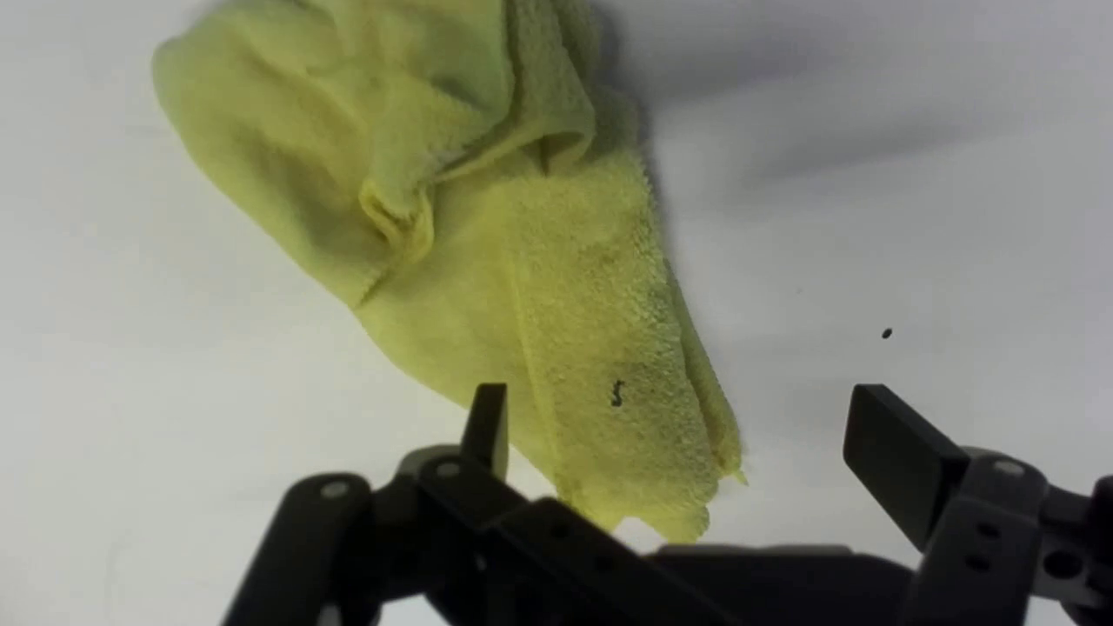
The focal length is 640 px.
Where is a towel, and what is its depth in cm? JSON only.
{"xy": [407, 129], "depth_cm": 21.3}
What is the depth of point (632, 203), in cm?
22.5
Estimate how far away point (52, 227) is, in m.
0.256
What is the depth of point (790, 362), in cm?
24.8
